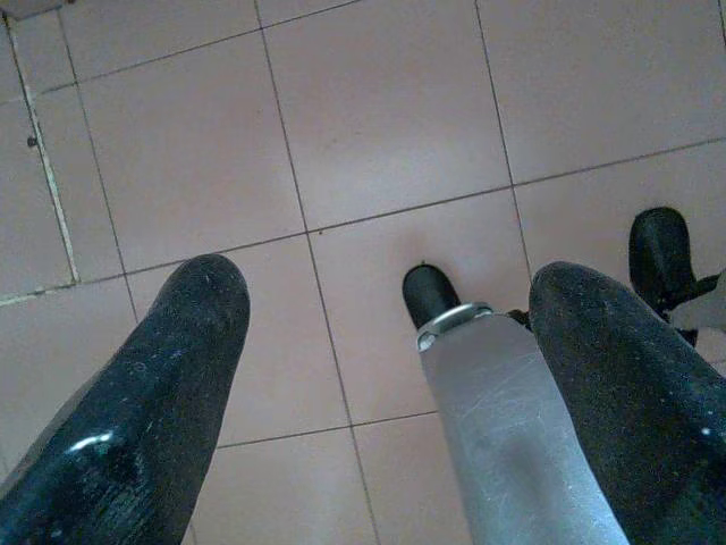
please estimate depth for the surface at x=99, y=61
Approximately 64.8 cm

Depth of the surface at x=511, y=142 from the viewer?
Approximately 61.0 cm

Give me the direct distance from the surface at x=84, y=90 to the surface at x=86, y=152.
Approximately 8.7 cm

